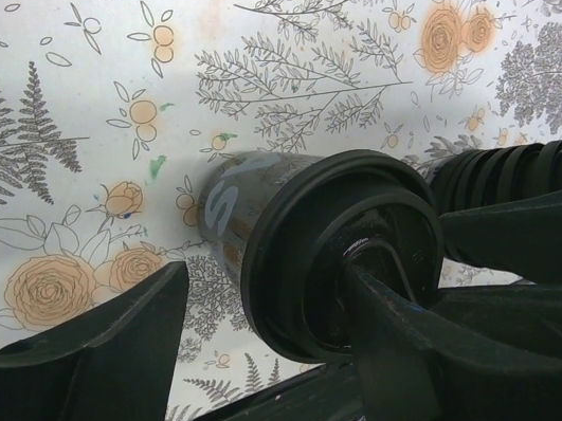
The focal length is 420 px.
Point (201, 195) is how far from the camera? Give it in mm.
The z-distance from the camera to point (201, 195) is 225 millimetres.
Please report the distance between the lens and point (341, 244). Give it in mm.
The distance between the lens and point (341, 244) is 142 millimetres.
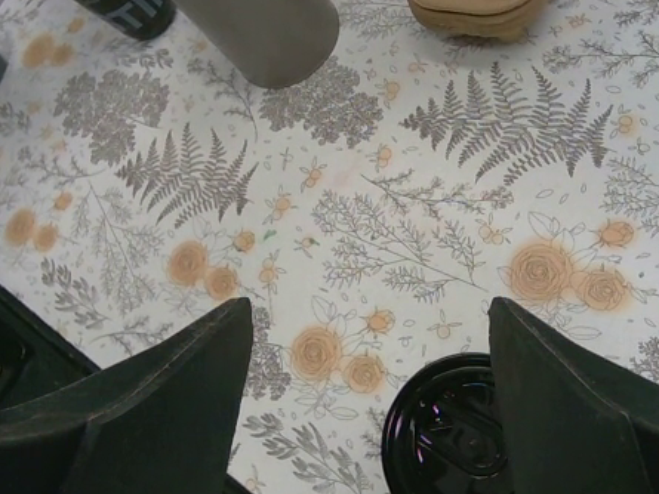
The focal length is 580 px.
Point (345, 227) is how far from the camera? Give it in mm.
The z-distance from the camera to point (345, 227) is 457 millimetres.
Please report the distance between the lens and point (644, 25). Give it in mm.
The distance between the lens and point (644, 25) is 406 millimetres.
